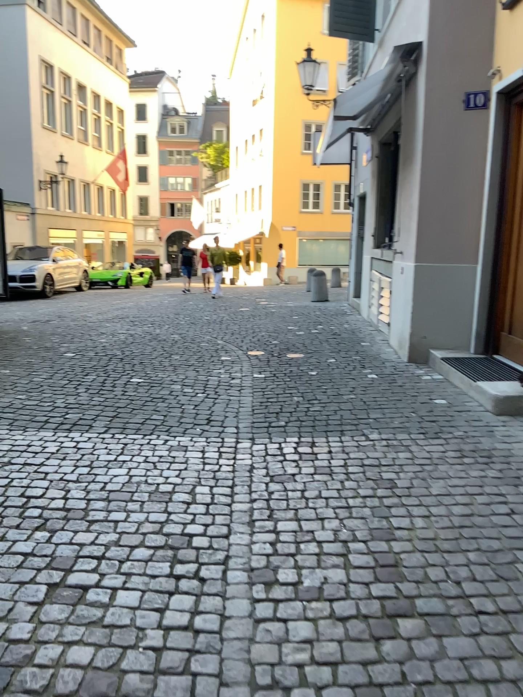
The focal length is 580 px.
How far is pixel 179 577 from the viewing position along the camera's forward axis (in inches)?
86.1

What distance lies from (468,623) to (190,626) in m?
0.91

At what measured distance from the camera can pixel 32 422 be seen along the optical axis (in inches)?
153

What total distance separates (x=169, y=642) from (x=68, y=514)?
0.99 meters

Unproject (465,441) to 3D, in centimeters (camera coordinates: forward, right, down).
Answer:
(358, 127, 62)

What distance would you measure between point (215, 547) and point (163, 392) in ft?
8.01

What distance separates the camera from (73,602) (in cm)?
200

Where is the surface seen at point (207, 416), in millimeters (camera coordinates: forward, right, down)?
(4184, -386, 547)

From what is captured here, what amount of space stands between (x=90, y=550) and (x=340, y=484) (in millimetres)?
1305

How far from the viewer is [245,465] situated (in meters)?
3.31

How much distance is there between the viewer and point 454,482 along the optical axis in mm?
2998

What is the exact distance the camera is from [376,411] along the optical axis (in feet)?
13.9

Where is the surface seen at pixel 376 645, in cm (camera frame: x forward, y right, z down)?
(182, 36, 95)

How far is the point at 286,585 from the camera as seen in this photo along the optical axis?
7.04 ft

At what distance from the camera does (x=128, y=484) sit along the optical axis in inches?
117

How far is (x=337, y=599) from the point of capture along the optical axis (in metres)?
2.05

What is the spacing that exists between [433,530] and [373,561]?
0.38 m

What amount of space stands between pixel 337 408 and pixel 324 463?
106cm
